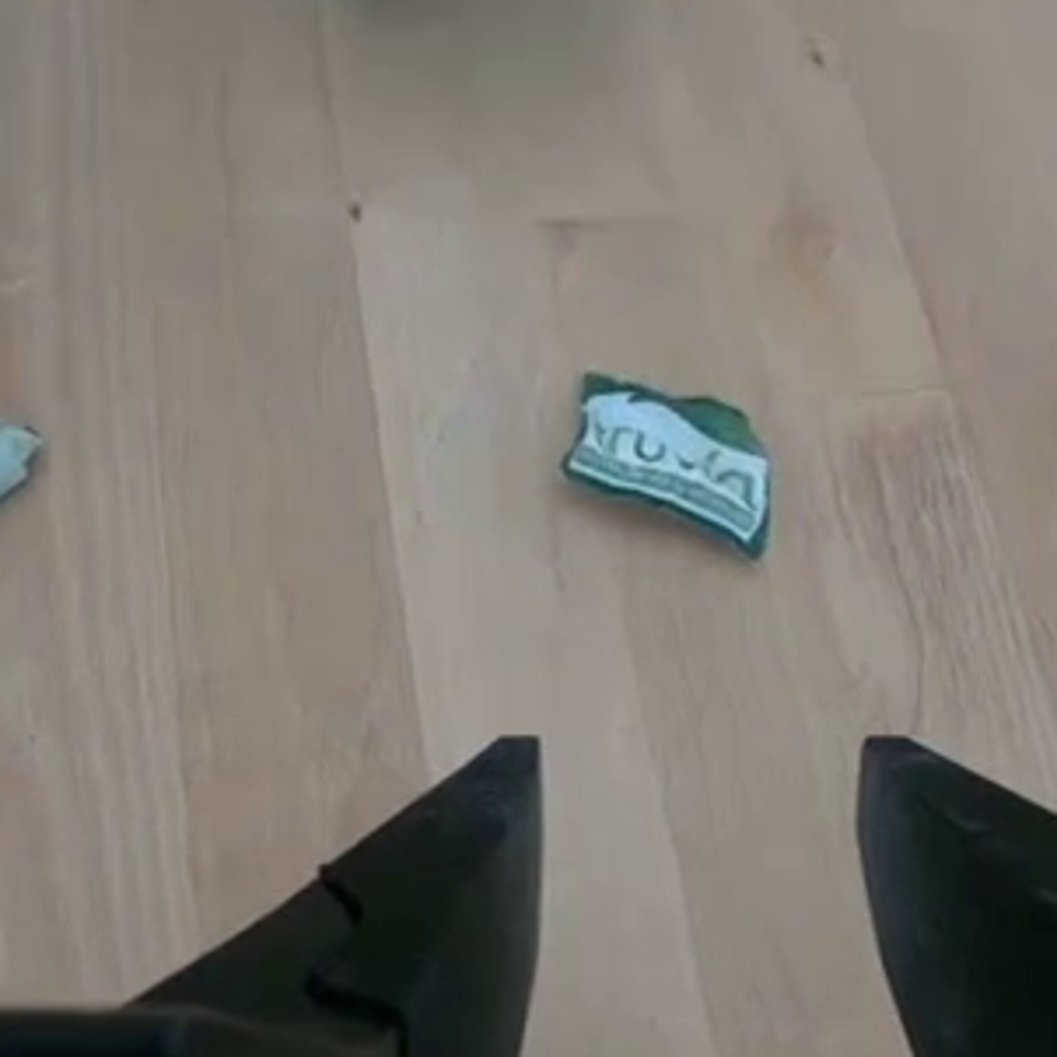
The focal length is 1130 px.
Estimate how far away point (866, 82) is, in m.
0.313
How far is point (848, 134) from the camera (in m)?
0.306
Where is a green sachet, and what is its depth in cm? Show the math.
Pixel: (673, 453)
Opposite edges: (580, 411), (773, 494)
Apparent span = sqrt((773 - 580)**2 + (494 - 411)**2) = 210 px
Real span ~ 4.7 cm
Depth = focal length * real span / apparent span = 1130 * 4.7 / 210 = 25.3 cm
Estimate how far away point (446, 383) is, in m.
0.259
